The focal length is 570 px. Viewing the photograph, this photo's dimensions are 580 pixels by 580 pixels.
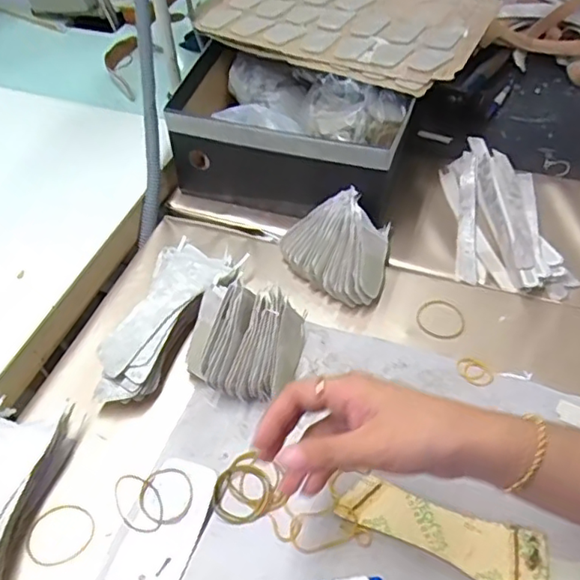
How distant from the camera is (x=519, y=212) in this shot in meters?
0.61

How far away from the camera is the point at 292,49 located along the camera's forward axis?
0.65 m

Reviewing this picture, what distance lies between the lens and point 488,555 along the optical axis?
16.35 inches

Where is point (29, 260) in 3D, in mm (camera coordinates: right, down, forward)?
(-287, -33, 633)

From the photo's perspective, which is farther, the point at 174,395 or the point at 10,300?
the point at 10,300

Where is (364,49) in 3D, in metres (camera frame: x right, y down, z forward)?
(0.084, -0.271, 0.645)

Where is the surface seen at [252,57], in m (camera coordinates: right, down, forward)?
(-0.045, -0.282, 0.695)

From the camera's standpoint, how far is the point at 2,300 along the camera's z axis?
61.8 centimetres

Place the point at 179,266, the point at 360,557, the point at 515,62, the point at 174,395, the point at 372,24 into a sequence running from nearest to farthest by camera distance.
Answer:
1. the point at 360,557
2. the point at 174,395
3. the point at 179,266
4. the point at 372,24
5. the point at 515,62

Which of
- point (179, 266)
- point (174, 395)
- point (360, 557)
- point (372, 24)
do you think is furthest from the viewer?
point (372, 24)

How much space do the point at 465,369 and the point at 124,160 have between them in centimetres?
44.1

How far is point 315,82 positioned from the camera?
65.9cm

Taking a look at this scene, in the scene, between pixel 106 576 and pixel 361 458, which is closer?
pixel 361 458

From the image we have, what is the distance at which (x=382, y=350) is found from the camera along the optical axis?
0.53 m

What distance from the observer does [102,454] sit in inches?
19.08

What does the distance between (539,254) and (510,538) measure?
0.935 ft

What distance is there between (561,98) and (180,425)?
636 mm

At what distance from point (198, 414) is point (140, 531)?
104 millimetres

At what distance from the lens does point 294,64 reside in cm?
65.4

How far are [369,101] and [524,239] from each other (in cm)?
21.7

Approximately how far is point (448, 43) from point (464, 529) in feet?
1.65

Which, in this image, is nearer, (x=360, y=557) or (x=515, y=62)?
(x=360, y=557)

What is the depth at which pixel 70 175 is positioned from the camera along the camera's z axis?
676mm
